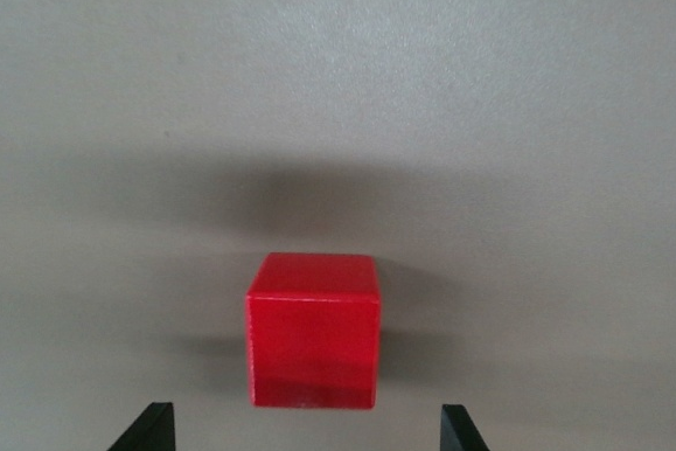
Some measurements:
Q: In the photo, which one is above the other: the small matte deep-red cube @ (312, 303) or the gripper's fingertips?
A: the small matte deep-red cube @ (312, 303)
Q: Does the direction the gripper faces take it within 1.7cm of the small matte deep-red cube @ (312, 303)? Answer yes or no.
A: no
